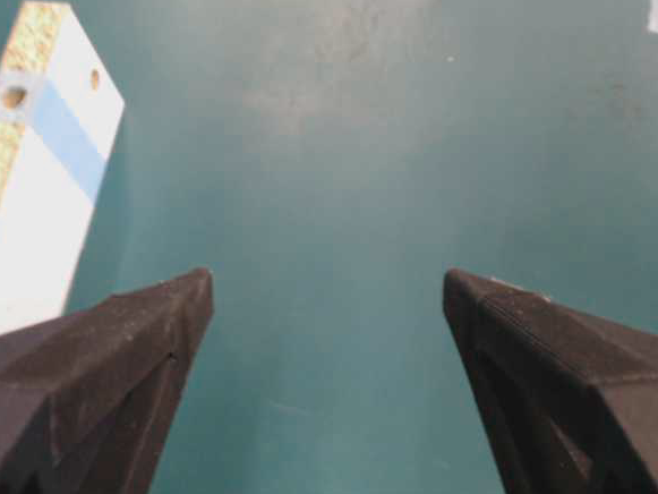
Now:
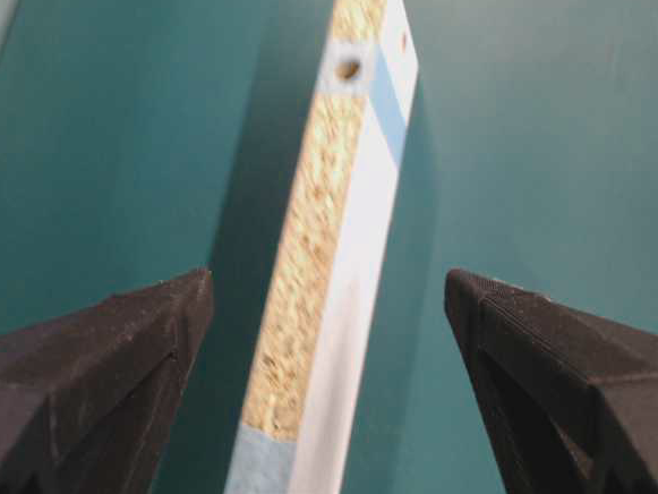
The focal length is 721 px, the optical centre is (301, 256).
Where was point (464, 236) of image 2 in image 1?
[151, 265]
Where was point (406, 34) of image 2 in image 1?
[98, 72]
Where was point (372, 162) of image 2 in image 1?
[42, 188]
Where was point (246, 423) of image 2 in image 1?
out of view
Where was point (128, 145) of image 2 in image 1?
out of view
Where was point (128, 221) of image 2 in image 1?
out of view
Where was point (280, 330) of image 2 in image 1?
out of view
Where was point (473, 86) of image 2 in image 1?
[173, 127]
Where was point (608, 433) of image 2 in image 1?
on the gripper
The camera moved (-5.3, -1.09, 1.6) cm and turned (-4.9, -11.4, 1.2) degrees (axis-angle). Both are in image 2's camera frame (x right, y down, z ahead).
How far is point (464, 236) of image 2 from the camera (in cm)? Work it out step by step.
Match in image 1: (151, 265)
Lens distortion: small
Without the rotation = (151, 265) rotated by (4.9, 11.4, -1.2) degrees = (296, 205)
Disparity in x = 296 − 464 = -168 px
Pixels from centre = 296 − 301 = -5 px
Depth = (focal length × move right − pixels from centre × move ahead) ÷ disparity = (721 × (-5.3) − (-5) × 1.6) ÷ (-168) = (-3821.3 − (-8)) ÷ (-168) = -3813.3 ÷ (-168) = 22.7 cm
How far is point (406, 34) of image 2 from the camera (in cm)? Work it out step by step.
Match in image 1: (98, 72)
Lens distortion: small
Without the rotation = (98, 72) rotated by (4.9, 11.4, -1.2) degrees = (239, 15)
Disparity in x = 239 − 406 = -167 px
Pixels from centre = 239 − 301 = -62 px
Depth = (focal length × move right − pixels from centre × move ahead) ÷ disparity = (721 × (-5.3) − (-62) × 1.6) ÷ (-167) = (-3821.3 − (-99.2)) ÷ (-167) = -3722.1 ÷ (-167) = 22.3 cm
